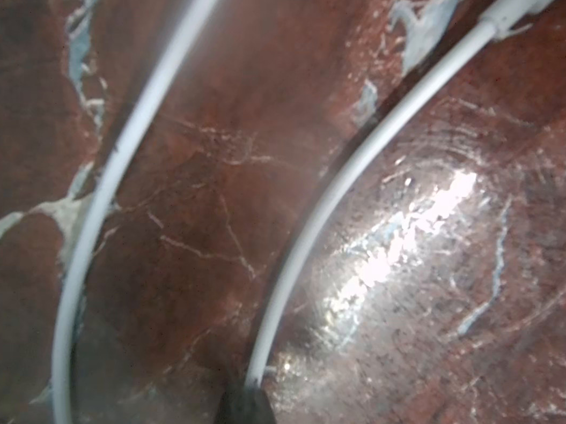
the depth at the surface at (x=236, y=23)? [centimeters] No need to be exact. Close to 8 cm.
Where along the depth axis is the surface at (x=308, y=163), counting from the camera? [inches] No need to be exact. It's roughly 3 in from the lens.
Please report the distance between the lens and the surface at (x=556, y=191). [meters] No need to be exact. The camera is 0.10 m from the surface at (x=556, y=191).
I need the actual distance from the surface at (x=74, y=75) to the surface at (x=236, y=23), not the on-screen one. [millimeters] approx 38 mm
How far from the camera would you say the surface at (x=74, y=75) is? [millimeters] About 75 mm from the camera.
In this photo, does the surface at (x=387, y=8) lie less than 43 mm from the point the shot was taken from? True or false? False
